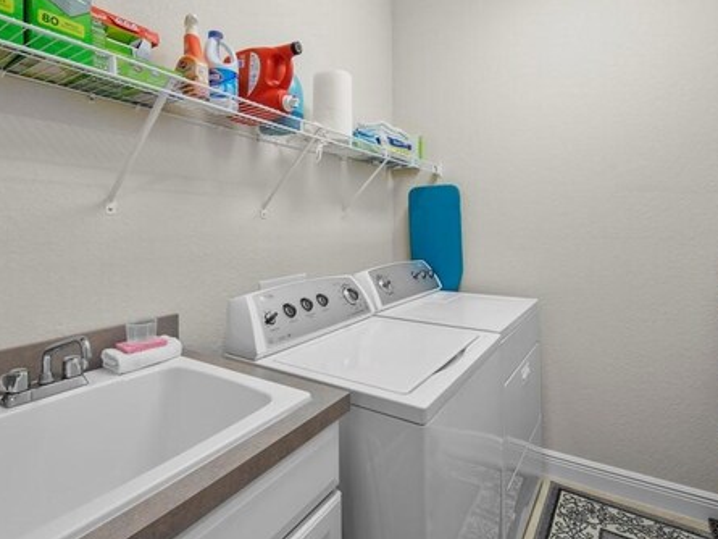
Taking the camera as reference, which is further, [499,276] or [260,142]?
[499,276]

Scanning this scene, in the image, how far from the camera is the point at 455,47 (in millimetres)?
2460

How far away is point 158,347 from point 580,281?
209 centimetres

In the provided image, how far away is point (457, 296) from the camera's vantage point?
236 cm

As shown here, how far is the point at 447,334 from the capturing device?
1.50 m

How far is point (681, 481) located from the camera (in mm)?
2141

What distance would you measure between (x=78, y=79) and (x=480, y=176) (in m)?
2.08

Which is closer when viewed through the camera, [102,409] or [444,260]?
[102,409]

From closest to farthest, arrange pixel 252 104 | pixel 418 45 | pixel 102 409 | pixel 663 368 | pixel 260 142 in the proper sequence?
1. pixel 102 409
2. pixel 252 104
3. pixel 260 142
4. pixel 663 368
5. pixel 418 45

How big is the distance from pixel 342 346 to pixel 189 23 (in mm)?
1132

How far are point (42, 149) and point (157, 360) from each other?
0.65 meters

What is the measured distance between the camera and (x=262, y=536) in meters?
0.78

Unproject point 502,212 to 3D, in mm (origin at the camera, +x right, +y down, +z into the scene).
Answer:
(831, -348, 2407)

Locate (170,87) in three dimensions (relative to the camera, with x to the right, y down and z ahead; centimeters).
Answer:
(-51, -49, 102)

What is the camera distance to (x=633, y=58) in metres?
2.05

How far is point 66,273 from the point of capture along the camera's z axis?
104cm

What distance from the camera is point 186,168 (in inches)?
52.7

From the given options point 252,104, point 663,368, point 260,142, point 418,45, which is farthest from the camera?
point 418,45

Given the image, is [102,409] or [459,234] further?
[459,234]

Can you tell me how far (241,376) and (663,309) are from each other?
2.07 meters

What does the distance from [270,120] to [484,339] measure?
3.55 ft

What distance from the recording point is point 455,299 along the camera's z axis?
2261 millimetres

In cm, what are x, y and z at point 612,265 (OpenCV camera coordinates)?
(130, -3, 218)
